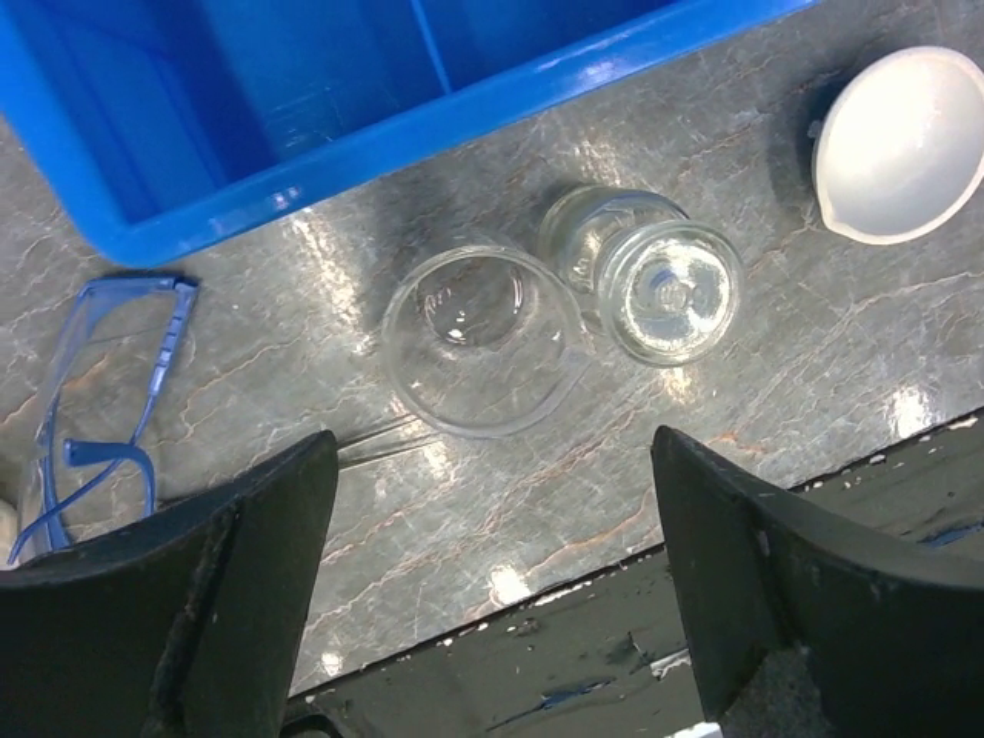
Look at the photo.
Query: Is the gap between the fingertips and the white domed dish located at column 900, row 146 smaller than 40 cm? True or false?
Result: True
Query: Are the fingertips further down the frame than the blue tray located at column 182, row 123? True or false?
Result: True.
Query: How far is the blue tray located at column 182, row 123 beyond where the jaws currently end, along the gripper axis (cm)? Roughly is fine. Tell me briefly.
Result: The blue tray is 10 cm ahead.
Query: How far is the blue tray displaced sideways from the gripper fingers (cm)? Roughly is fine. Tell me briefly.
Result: Maybe 10 cm to the left.
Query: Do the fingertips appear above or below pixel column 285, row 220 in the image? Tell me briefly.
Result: The fingertips appear below pixel column 285, row 220 in the image.
